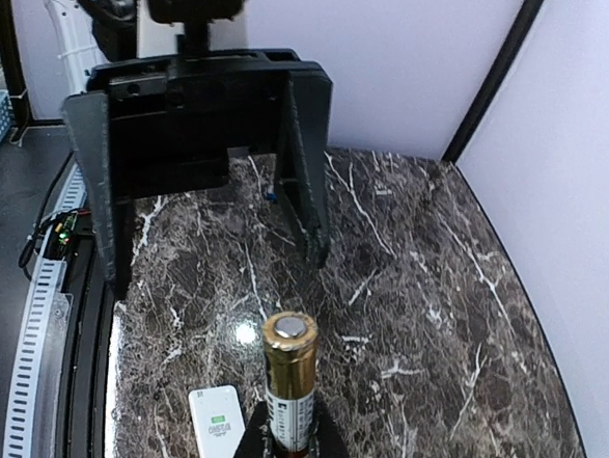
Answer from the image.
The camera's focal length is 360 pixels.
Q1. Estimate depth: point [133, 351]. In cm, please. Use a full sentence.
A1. The z-distance from the camera to point [133, 351] is 37.4 cm.

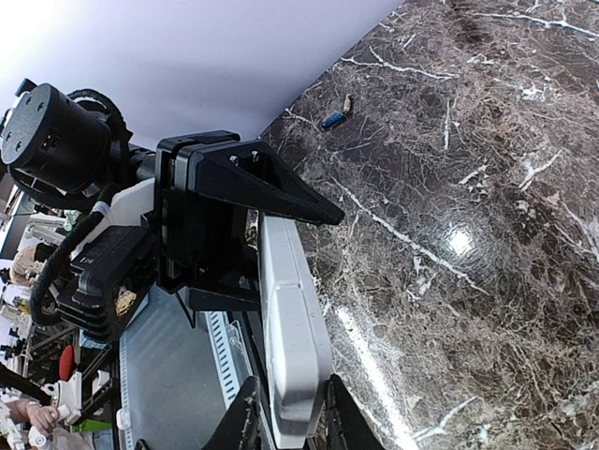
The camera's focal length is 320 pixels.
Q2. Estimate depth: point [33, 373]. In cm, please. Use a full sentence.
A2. The z-distance from the camera to point [33, 373] is 211.3 cm.

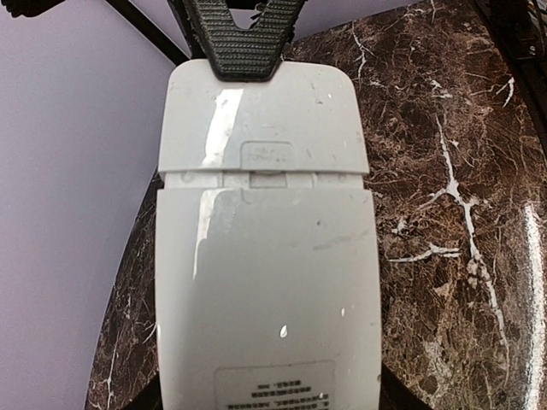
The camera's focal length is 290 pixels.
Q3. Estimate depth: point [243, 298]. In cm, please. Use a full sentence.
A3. The z-distance from the camera to point [243, 298] is 6.1 cm.

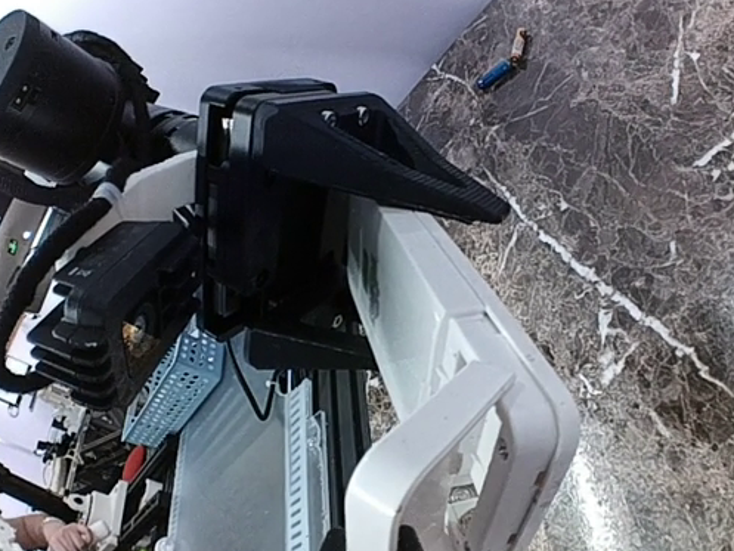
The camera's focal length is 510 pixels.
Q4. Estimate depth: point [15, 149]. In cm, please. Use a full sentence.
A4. The z-distance from the camera to point [15, 149] is 15.8 cm.

